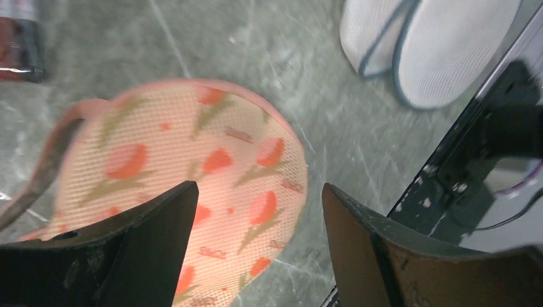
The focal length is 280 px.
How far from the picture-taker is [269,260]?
23.8cm

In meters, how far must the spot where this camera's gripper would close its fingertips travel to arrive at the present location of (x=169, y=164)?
0.074

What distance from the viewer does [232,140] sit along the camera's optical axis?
0.655 feet

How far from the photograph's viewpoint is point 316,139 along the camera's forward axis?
0.914ft

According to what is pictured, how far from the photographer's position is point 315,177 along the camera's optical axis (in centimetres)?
28.2

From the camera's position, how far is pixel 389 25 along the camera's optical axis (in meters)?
0.242

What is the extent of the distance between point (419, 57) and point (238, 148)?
0.659 feet

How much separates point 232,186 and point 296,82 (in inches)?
4.90

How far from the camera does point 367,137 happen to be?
298mm

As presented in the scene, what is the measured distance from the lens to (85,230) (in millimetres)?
80

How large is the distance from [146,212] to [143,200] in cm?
10.1

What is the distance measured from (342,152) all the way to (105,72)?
227 mm

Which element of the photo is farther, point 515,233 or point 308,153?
point 515,233

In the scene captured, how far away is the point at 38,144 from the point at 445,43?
0.376 metres

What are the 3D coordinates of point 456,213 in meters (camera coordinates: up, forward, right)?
(-0.073, 0.343, 0.232)

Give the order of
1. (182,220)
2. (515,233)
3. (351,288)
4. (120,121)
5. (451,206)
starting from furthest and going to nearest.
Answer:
(515,233)
(451,206)
(120,121)
(182,220)
(351,288)

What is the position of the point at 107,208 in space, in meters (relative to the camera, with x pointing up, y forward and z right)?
(-0.036, 0.183, -0.108)

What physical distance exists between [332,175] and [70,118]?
0.780 ft

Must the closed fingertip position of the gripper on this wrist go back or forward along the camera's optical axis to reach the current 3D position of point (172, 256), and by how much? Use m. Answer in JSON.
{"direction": "back", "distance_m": 0.040}

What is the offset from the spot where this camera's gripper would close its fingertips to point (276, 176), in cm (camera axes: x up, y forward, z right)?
(0.0, 7.3, 1.1)

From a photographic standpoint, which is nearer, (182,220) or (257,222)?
(182,220)

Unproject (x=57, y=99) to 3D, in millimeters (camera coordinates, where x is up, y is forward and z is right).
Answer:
(42, 208, -162)

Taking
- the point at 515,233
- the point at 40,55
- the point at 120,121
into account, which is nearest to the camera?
the point at 120,121

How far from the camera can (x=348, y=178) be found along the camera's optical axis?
0.295 meters

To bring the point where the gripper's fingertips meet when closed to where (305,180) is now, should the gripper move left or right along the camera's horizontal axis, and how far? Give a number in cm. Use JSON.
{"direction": "right", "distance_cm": 3.6}

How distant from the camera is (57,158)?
211mm

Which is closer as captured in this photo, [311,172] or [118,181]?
[118,181]
